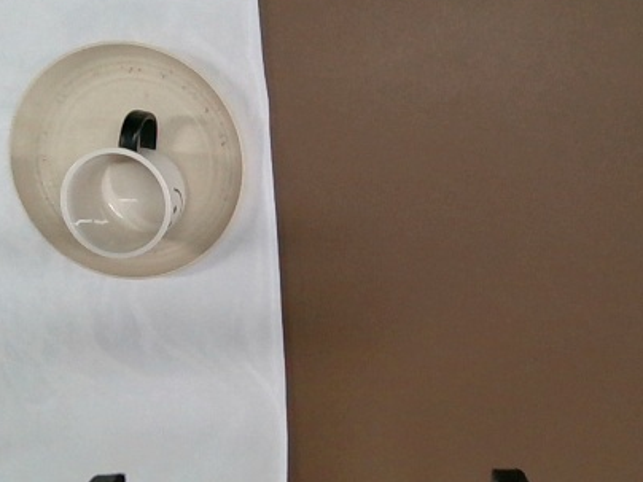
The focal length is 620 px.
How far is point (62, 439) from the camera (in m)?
0.678
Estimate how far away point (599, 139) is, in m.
0.606
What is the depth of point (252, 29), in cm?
58.5
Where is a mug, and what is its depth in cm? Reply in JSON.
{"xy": [121, 202], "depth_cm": 61.7}
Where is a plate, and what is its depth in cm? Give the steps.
Position in the image: (43, 128)
Edges: (126, 43), (126, 277)
Apparent size = 277 - 43 = 234 px
Real size: about 22.8 cm
Distance = focal length * real size / apparent size = 620 * 22.8 / 234 = 60.4 cm
